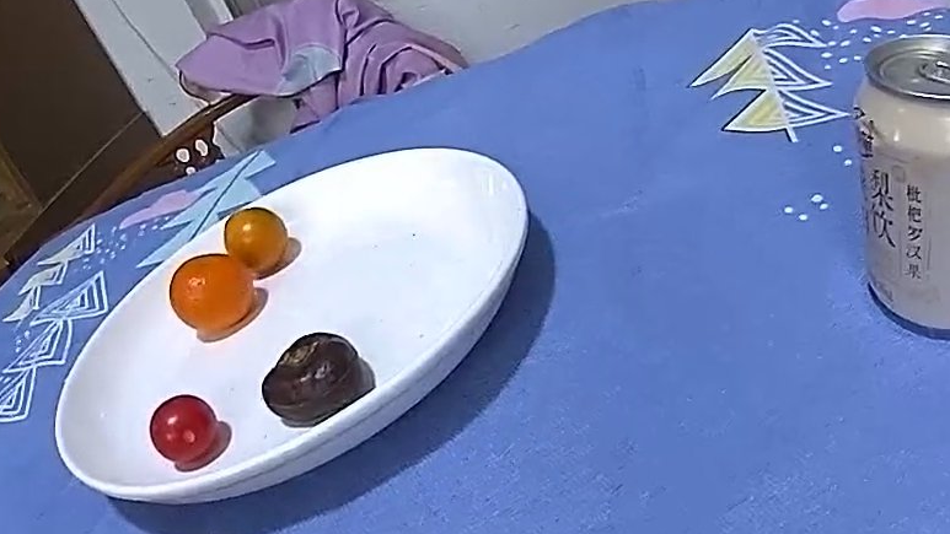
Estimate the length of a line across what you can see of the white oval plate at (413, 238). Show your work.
Actual size ~ 24.5 cm
Edges: (64, 461), (524, 198)
Size in the image = sqrt((524 - 64)**2 + (461 - 198)**2) = 530 px
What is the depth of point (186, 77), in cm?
118.0
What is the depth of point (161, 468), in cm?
33.9
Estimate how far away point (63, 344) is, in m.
0.534
